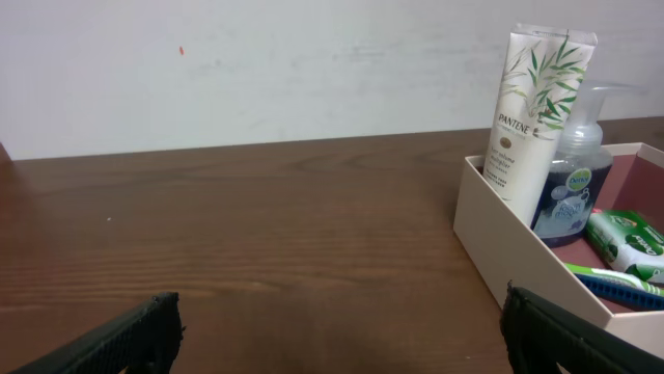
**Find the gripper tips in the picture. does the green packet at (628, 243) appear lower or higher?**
The green packet at (628, 243) is higher in the picture.

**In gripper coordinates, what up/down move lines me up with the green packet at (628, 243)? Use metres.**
It's 0.106 metres down.

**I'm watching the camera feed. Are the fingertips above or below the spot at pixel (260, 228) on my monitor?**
In the picture, the fingertips are below the spot at pixel (260, 228).

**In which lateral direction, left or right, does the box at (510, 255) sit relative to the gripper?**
Hmm, right.

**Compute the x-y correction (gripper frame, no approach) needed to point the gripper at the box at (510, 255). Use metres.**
Shift 0.139 metres right and 0.090 metres down.

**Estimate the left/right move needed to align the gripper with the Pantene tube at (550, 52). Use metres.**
0.152 metres right, approximately.

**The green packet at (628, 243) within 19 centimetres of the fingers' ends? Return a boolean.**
False

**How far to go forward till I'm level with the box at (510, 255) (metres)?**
Close to 0.142 metres.

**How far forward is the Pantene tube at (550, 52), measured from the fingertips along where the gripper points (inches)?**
7.2 inches ahead.

